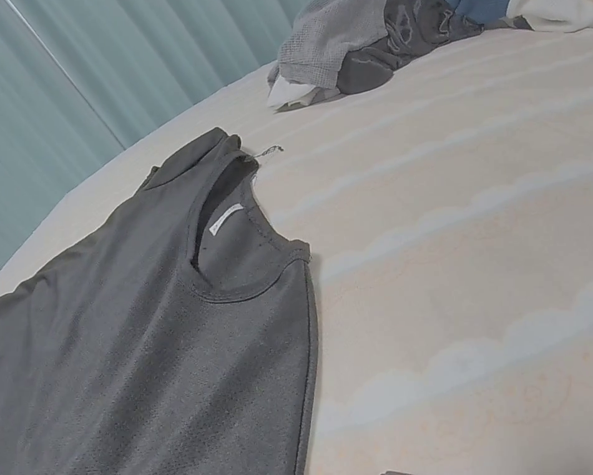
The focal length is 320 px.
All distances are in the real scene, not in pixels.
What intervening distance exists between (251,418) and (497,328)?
9.5 cm

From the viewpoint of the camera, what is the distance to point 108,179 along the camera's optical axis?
841 millimetres

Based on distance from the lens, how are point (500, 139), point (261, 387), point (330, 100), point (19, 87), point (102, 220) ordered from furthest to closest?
point (19, 87), point (102, 220), point (330, 100), point (500, 139), point (261, 387)

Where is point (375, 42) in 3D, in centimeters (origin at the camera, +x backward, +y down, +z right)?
(-41.9, -25.8, 11.0)

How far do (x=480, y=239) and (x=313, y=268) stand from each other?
8.1cm

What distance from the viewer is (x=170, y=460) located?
9.8 cm

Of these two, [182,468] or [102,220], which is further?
[102,220]

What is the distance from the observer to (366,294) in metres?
0.143

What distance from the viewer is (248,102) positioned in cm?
65.1

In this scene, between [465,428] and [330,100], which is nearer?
[465,428]

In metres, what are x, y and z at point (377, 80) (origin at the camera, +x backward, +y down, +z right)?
(-0.385, -0.185, 0.099)

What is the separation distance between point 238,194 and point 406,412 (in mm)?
217

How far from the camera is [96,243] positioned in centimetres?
37.0

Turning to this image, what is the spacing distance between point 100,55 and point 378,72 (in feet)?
5.025

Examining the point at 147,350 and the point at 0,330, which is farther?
the point at 0,330

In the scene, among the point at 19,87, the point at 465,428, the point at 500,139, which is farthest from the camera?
the point at 19,87

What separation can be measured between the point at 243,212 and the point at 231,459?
17.8 cm

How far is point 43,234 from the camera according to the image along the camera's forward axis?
2.595 ft

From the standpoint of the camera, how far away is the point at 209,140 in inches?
16.34

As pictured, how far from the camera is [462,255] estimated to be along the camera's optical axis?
0.140 meters

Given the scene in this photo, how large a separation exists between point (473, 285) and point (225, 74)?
64.25 inches

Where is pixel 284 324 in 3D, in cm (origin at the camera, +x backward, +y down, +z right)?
(-14.1, 3.8, -0.5)

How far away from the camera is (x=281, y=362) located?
12.4cm
